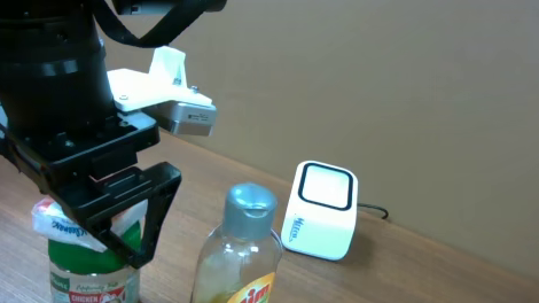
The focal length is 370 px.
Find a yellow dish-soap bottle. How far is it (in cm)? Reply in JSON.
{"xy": [242, 248], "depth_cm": 22.6}
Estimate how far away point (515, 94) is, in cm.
50.6
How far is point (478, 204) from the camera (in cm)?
57.2
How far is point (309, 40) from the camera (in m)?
0.60
